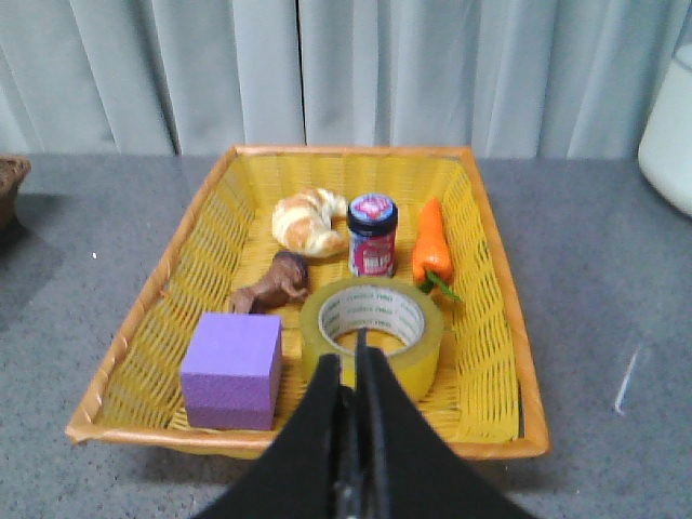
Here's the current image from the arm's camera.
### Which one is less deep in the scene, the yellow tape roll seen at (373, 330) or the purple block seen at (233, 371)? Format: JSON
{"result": "purple block"}

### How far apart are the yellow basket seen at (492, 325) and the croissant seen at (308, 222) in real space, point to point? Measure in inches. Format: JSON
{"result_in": 8.3}

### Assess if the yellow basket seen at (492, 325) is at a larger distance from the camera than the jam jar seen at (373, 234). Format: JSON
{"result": false}

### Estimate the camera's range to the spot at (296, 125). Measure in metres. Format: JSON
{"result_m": 0.762}

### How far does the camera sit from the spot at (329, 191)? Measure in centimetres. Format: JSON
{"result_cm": 59.0}

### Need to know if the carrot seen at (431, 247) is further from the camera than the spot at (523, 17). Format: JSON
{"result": false}

